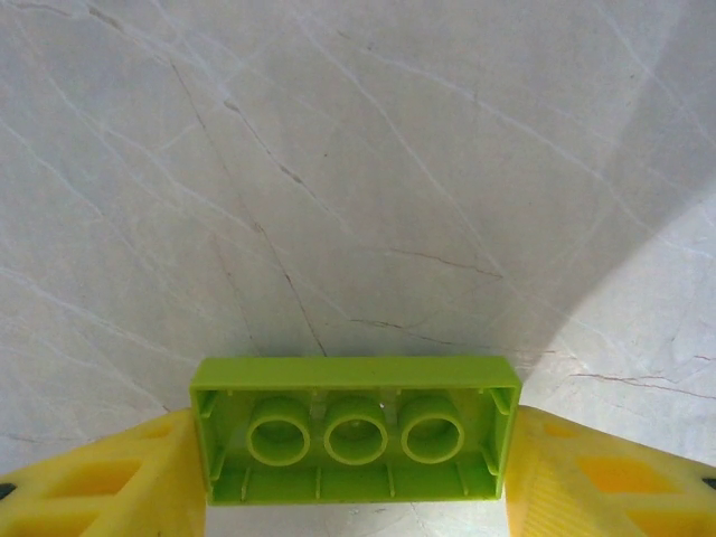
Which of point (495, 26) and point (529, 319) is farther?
point (529, 319)

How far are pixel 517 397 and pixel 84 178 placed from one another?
9.1 cm

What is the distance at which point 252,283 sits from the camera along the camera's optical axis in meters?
0.090

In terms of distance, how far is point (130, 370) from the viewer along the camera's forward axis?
0.317 feet

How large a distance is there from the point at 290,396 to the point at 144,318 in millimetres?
35

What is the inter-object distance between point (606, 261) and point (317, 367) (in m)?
0.063

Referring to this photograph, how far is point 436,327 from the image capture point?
0.095 meters

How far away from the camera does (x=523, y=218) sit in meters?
0.086

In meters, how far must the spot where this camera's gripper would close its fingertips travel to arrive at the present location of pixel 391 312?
0.027

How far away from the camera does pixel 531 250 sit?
89 mm

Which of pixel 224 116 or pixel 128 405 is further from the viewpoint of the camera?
pixel 128 405

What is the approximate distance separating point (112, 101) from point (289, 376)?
0.191 ft

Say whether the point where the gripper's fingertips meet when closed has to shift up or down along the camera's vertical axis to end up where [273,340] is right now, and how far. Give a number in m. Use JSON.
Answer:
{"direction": "up", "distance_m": 0.020}

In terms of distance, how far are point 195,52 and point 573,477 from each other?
0.090 m

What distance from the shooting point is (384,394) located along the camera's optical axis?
0.087m

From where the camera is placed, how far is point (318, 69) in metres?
0.075

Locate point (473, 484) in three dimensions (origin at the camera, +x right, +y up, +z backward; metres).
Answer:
(0.026, -0.045, -0.092)

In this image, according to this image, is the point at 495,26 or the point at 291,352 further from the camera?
the point at 291,352

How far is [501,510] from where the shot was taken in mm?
116

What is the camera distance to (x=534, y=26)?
74 mm

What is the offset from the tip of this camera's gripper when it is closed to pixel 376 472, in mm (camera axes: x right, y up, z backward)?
(4, -8, 0)

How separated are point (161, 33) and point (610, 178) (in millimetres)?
85

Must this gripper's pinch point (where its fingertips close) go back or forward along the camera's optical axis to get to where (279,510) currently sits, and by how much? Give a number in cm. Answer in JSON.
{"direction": "forward", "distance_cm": 2.1}

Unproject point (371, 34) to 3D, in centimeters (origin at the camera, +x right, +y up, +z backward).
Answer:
(0.3, 4.0, -7.3)

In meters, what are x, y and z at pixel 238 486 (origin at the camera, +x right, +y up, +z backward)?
(-0.024, -0.045, -0.091)
